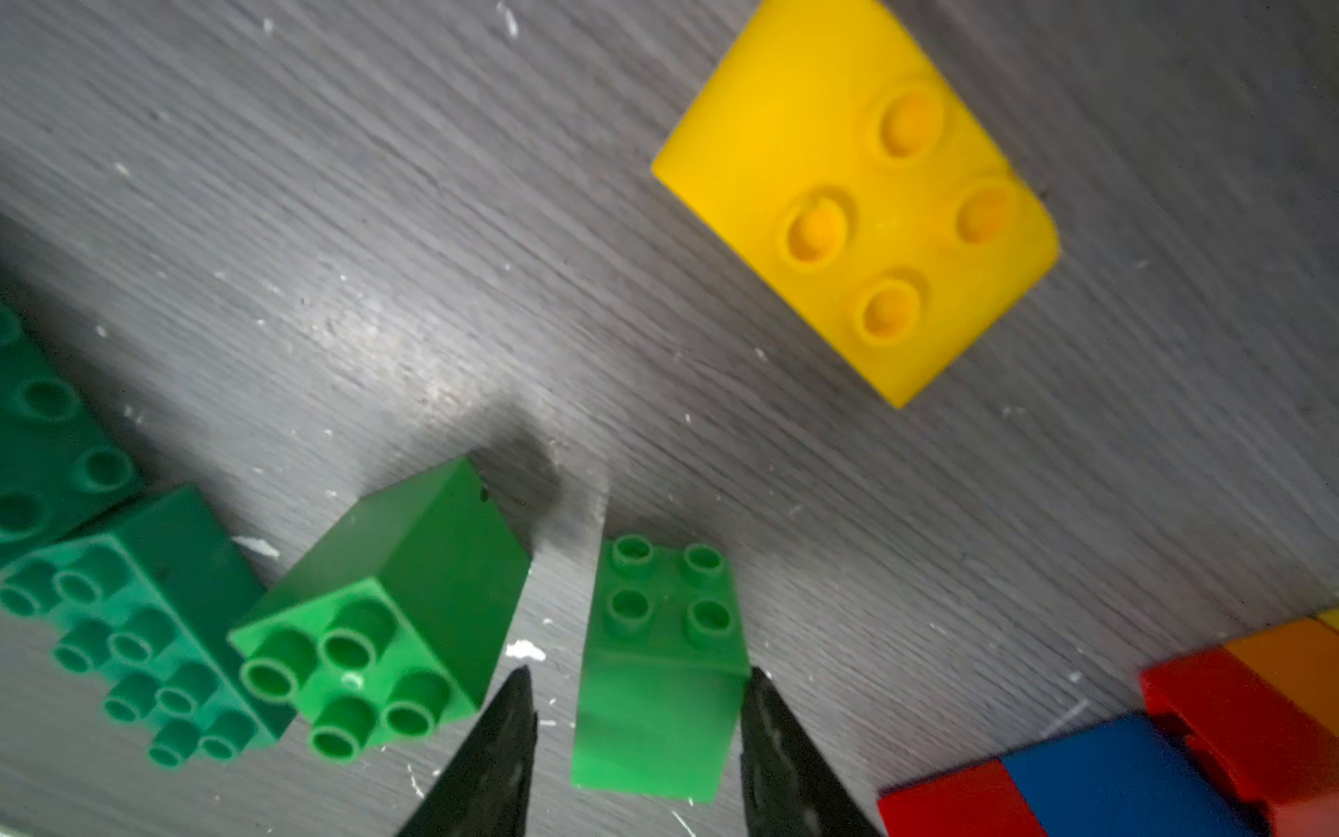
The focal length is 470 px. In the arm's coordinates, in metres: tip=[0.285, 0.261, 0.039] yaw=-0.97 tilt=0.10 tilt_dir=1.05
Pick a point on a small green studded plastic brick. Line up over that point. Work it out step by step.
Small green studded plastic brick: at (655, 674)
Spot straight below the gripper: (650, 689)
Gap right in the image ~ 0.000 m
Gap up in the image ~ 0.009 m
Image right, in the arm's axes = (cos(yaw), sin(yaw)) = (cos(-0.97), sin(-0.97)) = (0.565, -0.825)
Image up, in the arm's axes = (-sin(yaw), cos(yaw)) = (0.825, 0.565)
Move = gap right * image right + gap up * image up = 0.000 * (0.565, -0.825) + 0.009 * (0.825, 0.565) = (0.007, 0.005) m
Target = tip + move = (0.285, 0.261) + (0.007, 0.005) = (0.292, 0.266) m
Length of the move = sqrt(0.007**2 + 0.005**2) = 0.009 m
Lined up before moving (within 0.02 m)? 0.009 < 0.02, so yes
